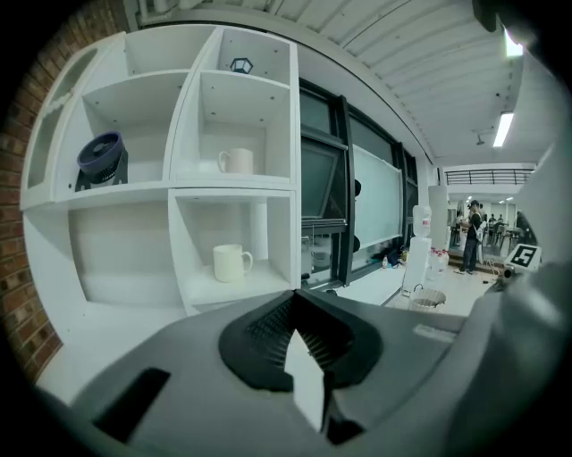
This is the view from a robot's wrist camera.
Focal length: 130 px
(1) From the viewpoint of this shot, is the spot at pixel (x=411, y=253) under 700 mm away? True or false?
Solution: False
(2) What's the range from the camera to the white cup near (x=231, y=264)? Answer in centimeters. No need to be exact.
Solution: ~34 cm
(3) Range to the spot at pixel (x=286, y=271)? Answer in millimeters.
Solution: ~370 mm
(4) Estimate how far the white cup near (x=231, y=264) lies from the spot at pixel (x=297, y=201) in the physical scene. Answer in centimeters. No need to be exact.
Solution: ~24 cm
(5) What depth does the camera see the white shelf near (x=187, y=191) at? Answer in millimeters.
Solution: ~230 mm
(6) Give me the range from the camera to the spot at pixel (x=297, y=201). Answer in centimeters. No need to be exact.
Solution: ~34 cm
